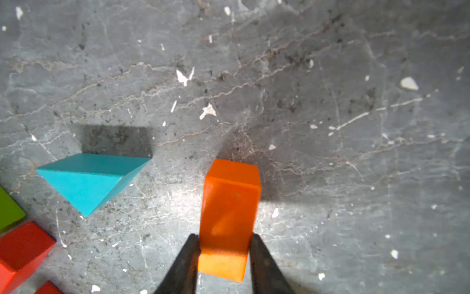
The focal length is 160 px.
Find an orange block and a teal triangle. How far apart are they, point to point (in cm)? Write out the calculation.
Orange block: pixel (232, 184), depth ≈ 8.3 cm
Teal triangle: pixel (88, 178), depth ≈ 9.2 cm
Offset across the image ≈ 8.0 cm
Depth offset = 9.2 - 8.3 = 0.9 cm
Straight-line distance = sqrt(offset across the image^2 + depth offset^2) = sqrt(8.0^2 + 0.9^2) = 8.1 cm
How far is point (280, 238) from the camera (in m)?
0.121
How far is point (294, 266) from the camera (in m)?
0.126
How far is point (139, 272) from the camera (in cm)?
14.7
